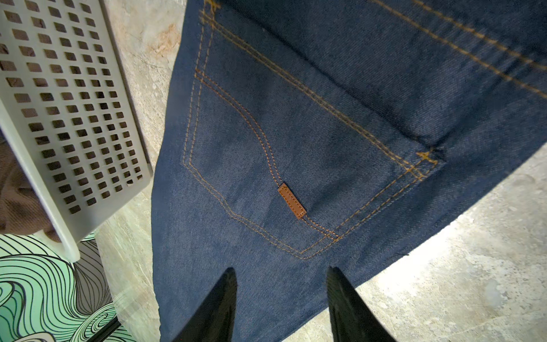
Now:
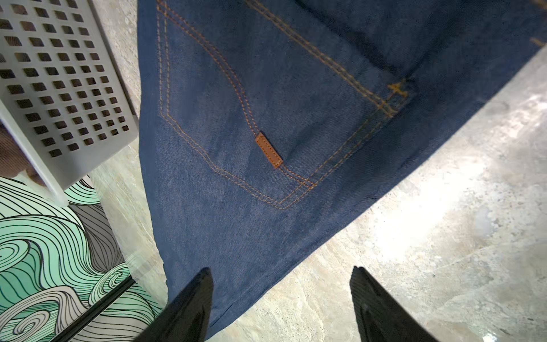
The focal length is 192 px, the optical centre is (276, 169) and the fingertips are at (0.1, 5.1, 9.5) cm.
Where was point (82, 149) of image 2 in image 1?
[99, 202]
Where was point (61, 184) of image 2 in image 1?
[74, 239]
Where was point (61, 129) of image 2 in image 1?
[83, 185]
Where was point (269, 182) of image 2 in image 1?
[290, 232]
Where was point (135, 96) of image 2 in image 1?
[152, 147]
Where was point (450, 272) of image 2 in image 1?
[465, 339]
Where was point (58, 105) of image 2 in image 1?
[83, 163]
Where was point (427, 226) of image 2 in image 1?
[440, 292]
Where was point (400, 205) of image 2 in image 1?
[413, 271]
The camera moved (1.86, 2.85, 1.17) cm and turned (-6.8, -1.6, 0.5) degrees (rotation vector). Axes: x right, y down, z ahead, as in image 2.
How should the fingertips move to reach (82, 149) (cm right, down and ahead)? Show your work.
In image 1: (99, 202)
Lens distortion: small, but non-square pixels can throw off triangulation
Depth by eye ≈ 19.6 cm
Right of the camera ≈ -20.0 cm
Down from the camera ≈ -1.9 cm
From the fingertips = (right, down, depth) − fingertips = (-20.0, -1.9, 19.6) − (0.1, 5.1, 9.5) = (-20.1, -7.0, 10.1) cm
If I closed now, would that point be between the fingertips? no
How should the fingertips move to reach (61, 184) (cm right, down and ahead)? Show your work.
In image 1: (74, 239)
Lens distortion: small
Corrected for the turn = (74, 239) rotated by (6.8, 1.6, -0.5) degrees = (92, 214)
Shift in x = 92 − 61 = 31 px
Pixels from centre = 92 − 276 = -184 px
Depth = (focal length × move right − pixels from centre × move ahead) / shift = (192 × 1.86 − (-184) × 1.17) / 31 = (357.12 − (-215.28)) / 31 = 572.4 / 31 = 18.5 cm
Right of the camera ≈ -20.9 cm
Down from the camera ≈ 1.4 cm
From the fingertips = (right, down, depth) − fingertips = (-20.9, 1.4, 18.5) − (0.1, 5.1, 9.5) = (-21.0, -3.7, 9.0) cm
If I closed now, would that point be between the fingertips? no
